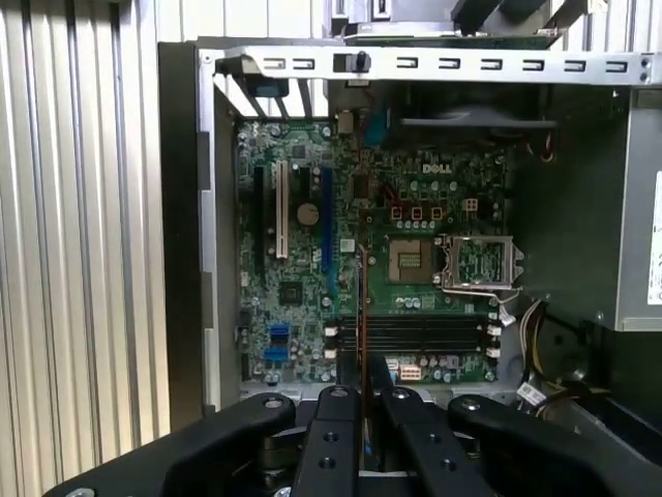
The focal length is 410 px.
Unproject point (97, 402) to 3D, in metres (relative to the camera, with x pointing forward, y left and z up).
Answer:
(0.407, 0.236, -0.150)

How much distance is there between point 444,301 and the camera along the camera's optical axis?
381 millimetres

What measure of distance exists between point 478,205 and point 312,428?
0.32 m

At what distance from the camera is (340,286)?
14.89 inches

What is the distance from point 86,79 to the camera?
14.73 inches

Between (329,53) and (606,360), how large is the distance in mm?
379

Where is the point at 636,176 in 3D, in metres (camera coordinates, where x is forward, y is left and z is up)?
(0.231, -0.174, 0.044)

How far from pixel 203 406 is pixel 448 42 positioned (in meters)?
0.30

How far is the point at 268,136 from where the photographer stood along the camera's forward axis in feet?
1.20

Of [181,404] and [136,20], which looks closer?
[181,404]

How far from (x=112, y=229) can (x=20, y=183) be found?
0.318ft

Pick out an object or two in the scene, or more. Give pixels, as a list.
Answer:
- ram [362,311]

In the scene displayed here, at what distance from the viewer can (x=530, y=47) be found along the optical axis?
306 millimetres

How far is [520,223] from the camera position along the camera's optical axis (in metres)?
0.36

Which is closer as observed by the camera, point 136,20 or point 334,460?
point 334,460

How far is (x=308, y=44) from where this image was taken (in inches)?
9.07

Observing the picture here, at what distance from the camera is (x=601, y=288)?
25.2 centimetres

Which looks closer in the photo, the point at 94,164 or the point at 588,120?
the point at 588,120
